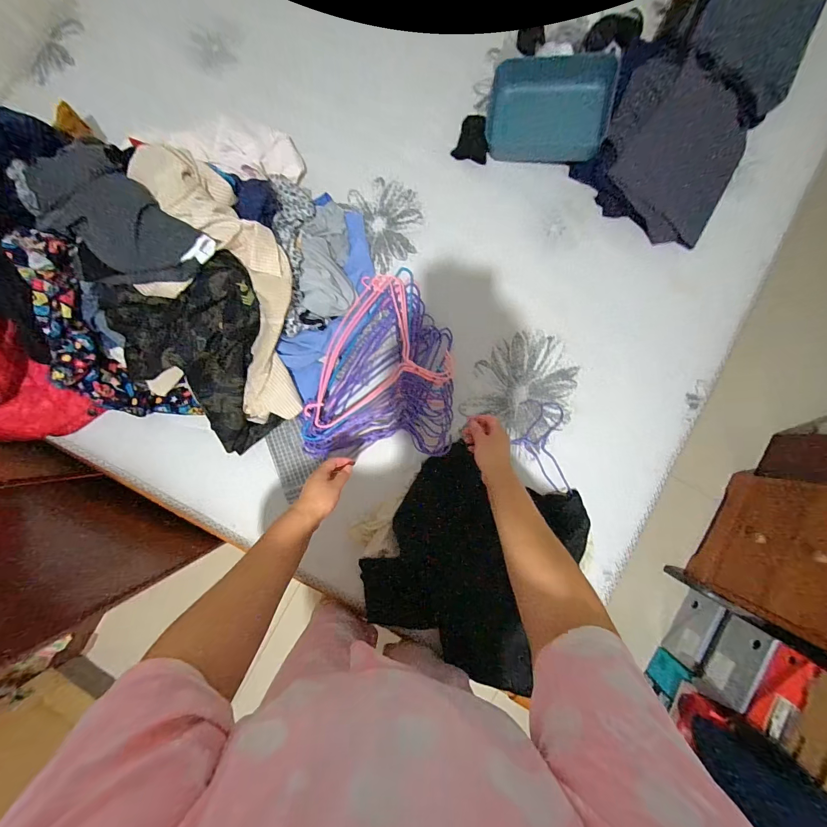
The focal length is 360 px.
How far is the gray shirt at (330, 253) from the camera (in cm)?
76.9
